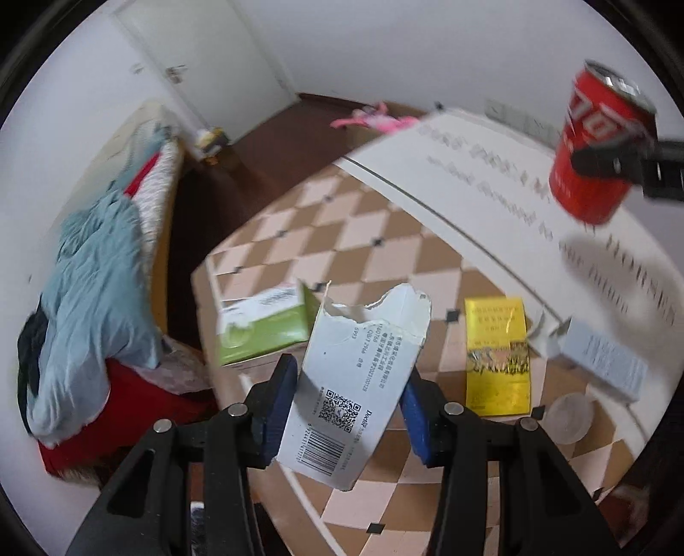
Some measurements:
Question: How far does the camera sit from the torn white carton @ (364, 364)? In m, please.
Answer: Its depth is about 0.096 m.

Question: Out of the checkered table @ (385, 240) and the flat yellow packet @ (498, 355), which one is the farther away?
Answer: The checkered table, I'd say.

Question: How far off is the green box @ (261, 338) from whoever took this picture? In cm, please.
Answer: It's roughly 19.5 cm from the lens.

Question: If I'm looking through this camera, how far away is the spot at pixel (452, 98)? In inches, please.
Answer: 29.2 in, roughly.

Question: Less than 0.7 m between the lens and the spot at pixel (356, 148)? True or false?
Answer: false

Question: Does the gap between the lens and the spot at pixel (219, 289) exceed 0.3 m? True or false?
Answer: true

